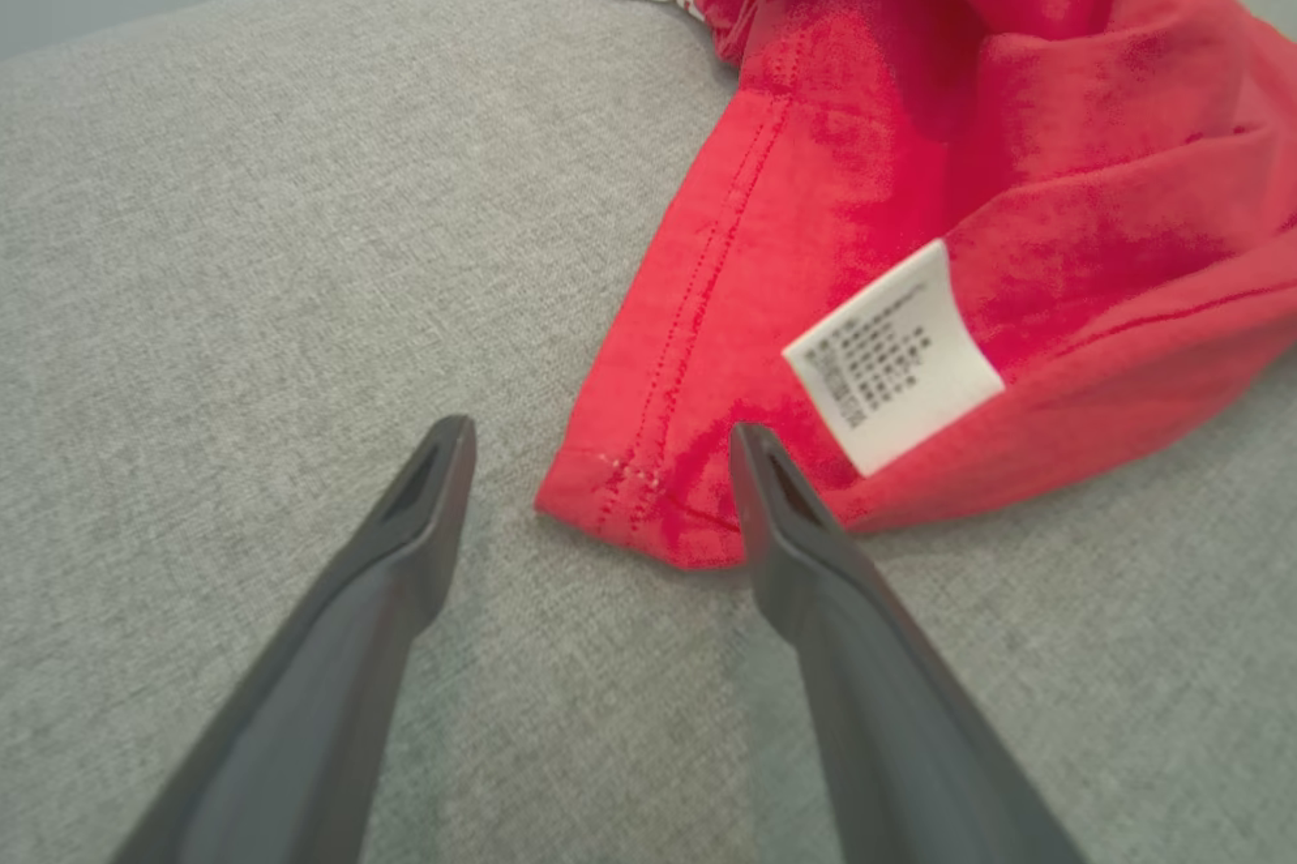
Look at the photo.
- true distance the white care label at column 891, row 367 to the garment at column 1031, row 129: 0.07m
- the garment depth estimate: 0.12m
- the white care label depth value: 0.10m
